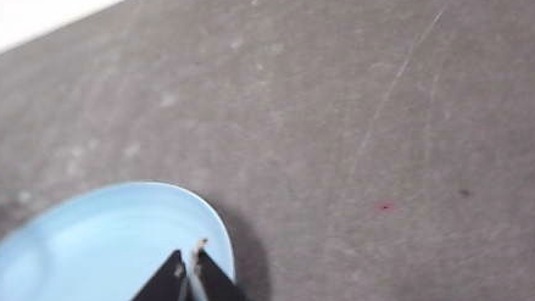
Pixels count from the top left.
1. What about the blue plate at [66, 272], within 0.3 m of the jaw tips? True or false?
True.
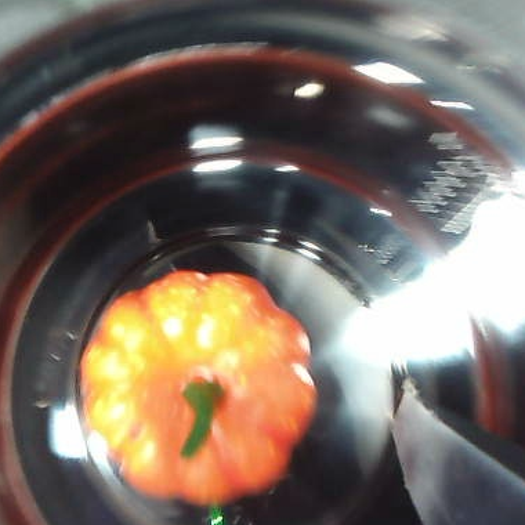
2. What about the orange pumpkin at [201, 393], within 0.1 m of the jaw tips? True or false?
True.
